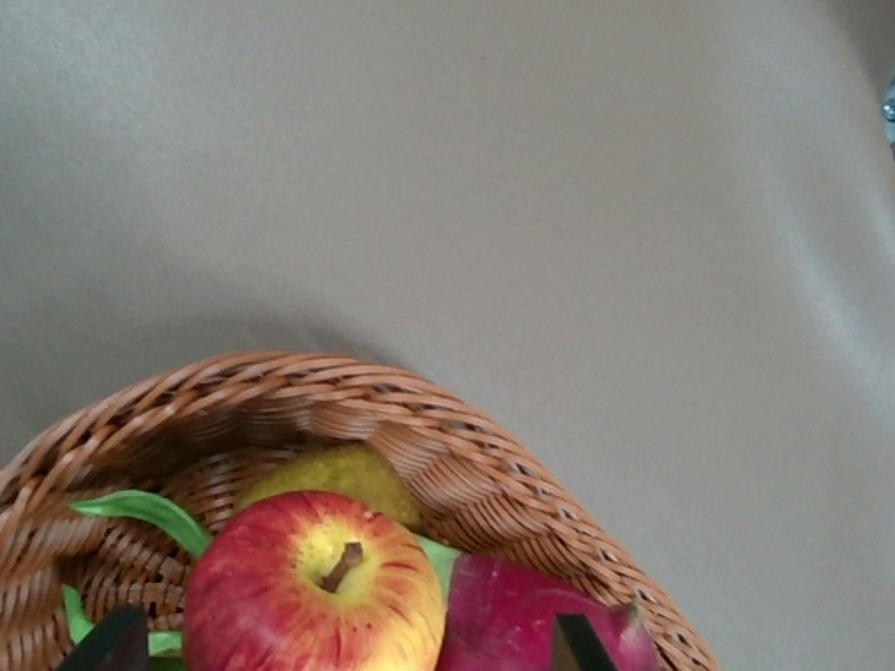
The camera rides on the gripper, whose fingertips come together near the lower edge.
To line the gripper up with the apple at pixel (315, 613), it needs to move 9 millimetres to the left.
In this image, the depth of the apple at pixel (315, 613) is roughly 167 millimetres.
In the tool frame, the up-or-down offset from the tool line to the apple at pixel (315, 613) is 8 millimetres up.
